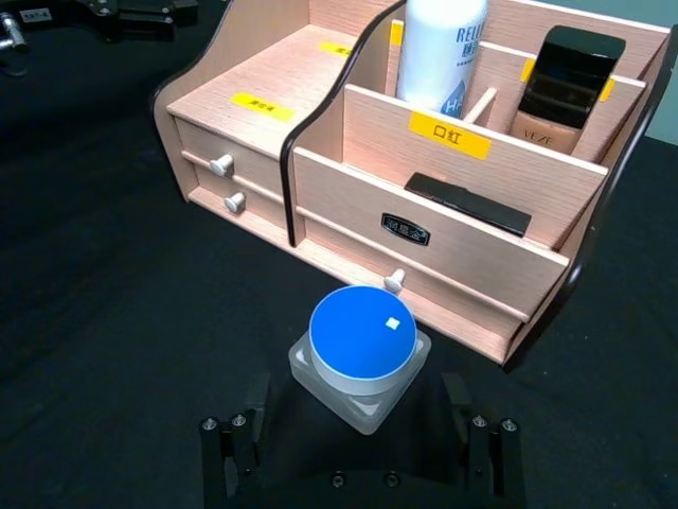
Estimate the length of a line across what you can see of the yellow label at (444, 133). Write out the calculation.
Real size ~ 4.9 cm
Edges: (410, 119), (488, 151)
Size in pixels = sqrt((488 - 410)**2 + (151 - 119)**2) = 84 px
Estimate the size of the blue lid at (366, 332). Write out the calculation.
Real size ~ 5.2 cm
Edges: (309, 332), (415, 332)
Size in pixels = 415 - 309 = 106 px
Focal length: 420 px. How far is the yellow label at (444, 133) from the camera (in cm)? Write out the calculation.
Distance from the camera = focal length * real size / size in pixels = 420 * 4.9 / 84 = 24.5 cm
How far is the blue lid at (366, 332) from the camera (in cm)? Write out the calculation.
Distance from the camera = focal length * real size / size in pixels = 420 * 5.2 / 106 = 20.6 cm
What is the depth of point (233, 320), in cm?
27.1
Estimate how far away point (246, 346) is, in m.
0.26
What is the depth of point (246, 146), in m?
0.27
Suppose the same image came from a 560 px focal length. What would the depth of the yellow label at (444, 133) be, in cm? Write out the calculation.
Distance from the camera = focal length * real size / size in pixels = 560 * 4.9 / 84 = 32.7 cm
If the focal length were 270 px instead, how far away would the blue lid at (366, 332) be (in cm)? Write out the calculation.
Distance from the camera = focal length * real size / size in pixels = 270 * 5.2 / 106 = 13.2 cm
